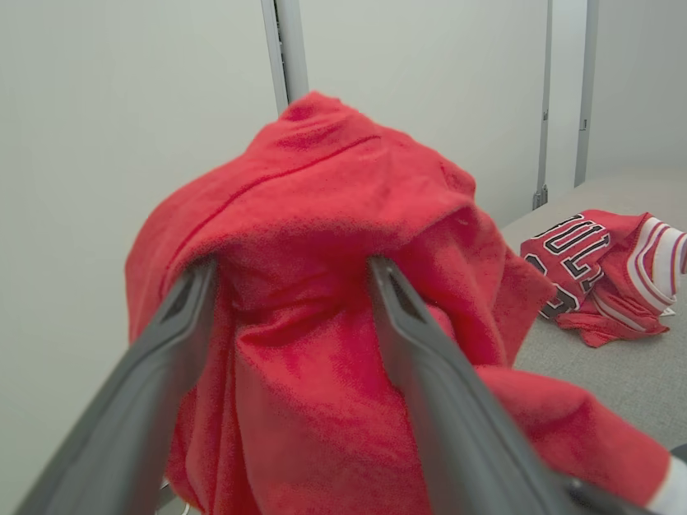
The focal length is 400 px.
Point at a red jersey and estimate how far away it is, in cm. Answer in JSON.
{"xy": [602, 271], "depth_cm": 44.2}
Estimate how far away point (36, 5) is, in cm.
47.0
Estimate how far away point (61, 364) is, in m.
0.569
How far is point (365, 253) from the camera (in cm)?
10.5
